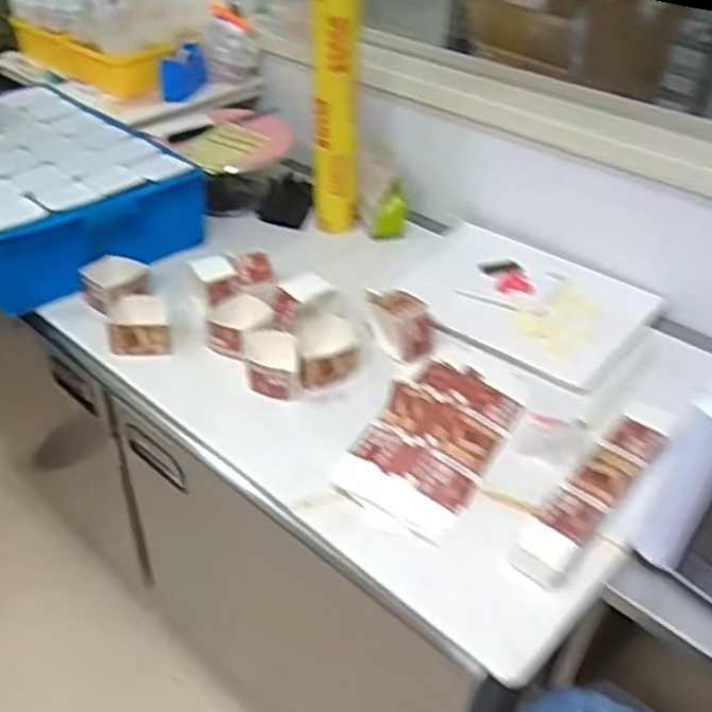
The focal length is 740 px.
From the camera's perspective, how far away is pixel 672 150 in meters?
1.282

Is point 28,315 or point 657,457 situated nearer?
point 657,457

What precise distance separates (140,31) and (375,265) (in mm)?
788

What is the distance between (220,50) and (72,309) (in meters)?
0.793

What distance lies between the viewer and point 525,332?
124.5 centimetres

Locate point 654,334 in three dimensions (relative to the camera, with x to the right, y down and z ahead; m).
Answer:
(0.495, -0.034, 1.245)

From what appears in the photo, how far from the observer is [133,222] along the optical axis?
1355mm

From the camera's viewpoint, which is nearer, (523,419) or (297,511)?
(297,511)

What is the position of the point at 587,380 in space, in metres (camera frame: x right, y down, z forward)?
(0.355, 0.038, 1.144)

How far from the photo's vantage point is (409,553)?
0.894 meters

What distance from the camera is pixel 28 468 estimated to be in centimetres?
206.5

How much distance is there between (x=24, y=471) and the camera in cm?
205.9

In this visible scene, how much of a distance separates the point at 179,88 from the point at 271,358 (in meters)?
0.850

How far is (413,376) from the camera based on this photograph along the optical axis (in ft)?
3.707

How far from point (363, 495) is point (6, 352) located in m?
1.484

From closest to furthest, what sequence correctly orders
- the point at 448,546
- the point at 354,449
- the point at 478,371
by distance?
the point at 448,546 < the point at 354,449 < the point at 478,371

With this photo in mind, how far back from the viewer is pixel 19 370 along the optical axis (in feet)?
6.748

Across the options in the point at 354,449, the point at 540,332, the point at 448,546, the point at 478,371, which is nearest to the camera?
the point at 448,546

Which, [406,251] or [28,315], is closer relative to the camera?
[28,315]

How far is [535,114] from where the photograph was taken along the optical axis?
4.542 ft

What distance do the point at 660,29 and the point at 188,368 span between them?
3.955 ft

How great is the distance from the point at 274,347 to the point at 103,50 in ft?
3.076

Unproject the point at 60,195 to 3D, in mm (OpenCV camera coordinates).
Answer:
(-505, -274, 1265)
